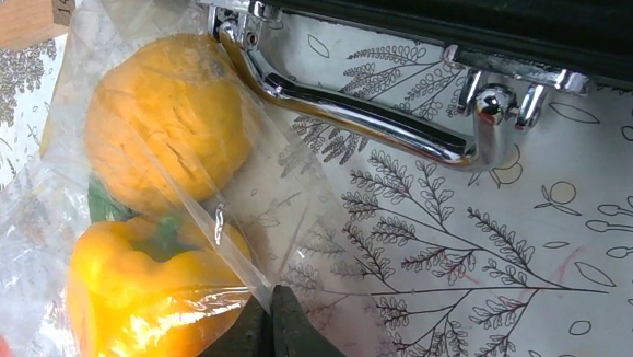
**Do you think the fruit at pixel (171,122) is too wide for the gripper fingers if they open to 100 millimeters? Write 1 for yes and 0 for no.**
0

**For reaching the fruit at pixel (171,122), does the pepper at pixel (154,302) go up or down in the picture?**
up

